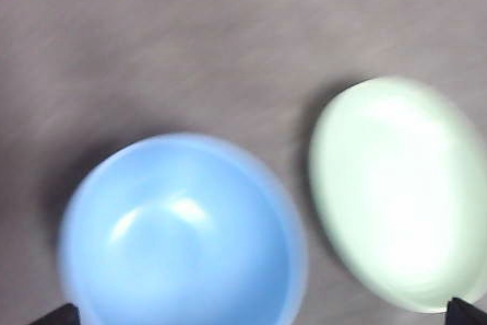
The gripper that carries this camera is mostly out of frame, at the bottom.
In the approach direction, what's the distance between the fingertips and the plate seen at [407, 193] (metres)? 0.310 metres.
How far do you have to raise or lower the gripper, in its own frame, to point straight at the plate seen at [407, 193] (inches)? Down by 3.2 inches.
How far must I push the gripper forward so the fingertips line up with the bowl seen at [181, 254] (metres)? 0.185 metres.
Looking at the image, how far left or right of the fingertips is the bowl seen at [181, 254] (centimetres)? Left by 5.5 centimetres.
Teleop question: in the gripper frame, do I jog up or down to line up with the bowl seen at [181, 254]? Down.
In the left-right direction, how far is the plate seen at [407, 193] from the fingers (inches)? Right by 5.0 inches.
